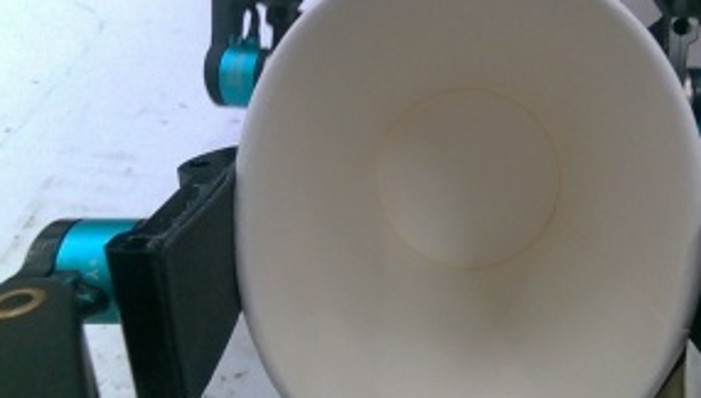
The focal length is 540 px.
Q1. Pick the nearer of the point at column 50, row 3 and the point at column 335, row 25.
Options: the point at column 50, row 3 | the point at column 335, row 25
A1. the point at column 335, row 25

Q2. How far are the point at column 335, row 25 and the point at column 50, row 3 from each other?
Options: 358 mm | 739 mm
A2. 358 mm

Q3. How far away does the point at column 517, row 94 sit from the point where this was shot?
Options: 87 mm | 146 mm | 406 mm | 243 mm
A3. 87 mm

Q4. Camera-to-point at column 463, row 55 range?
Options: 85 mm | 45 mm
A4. 85 mm

